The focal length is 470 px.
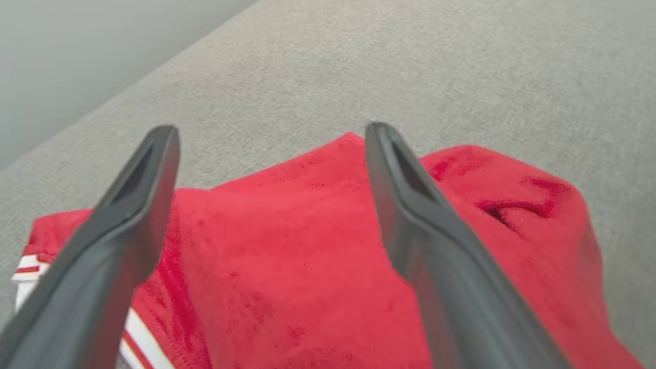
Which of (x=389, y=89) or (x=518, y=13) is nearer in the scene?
(x=389, y=89)

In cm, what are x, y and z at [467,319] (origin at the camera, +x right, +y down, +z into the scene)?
(1.9, 1.9, 7.4)

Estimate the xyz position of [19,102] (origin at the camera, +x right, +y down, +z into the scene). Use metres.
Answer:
(-0.356, -0.091, 0.487)

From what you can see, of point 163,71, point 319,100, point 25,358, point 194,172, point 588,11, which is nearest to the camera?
point 25,358

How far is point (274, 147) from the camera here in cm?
32.8

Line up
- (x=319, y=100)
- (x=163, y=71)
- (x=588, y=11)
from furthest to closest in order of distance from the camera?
(x=588, y=11), (x=163, y=71), (x=319, y=100)

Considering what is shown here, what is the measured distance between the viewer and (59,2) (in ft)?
1.556

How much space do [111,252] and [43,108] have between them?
1.796 ft

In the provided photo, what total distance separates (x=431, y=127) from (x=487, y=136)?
0.037m

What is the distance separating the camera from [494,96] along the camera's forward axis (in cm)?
37.7

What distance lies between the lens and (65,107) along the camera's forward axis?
0.537 meters

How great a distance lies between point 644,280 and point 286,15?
389mm

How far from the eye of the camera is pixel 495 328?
0.072 metres

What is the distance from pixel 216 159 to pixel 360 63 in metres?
0.170

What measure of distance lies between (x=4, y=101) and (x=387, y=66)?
423 millimetres

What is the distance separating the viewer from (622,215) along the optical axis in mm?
285

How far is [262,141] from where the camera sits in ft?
1.092

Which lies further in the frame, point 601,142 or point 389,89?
point 389,89

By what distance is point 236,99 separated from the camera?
0.377m

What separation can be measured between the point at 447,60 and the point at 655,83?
0.148 meters

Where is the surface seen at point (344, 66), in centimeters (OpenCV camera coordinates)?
(1.5, -10.4, 41.0)

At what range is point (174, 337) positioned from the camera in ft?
0.731

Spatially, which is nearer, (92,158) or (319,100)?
(92,158)
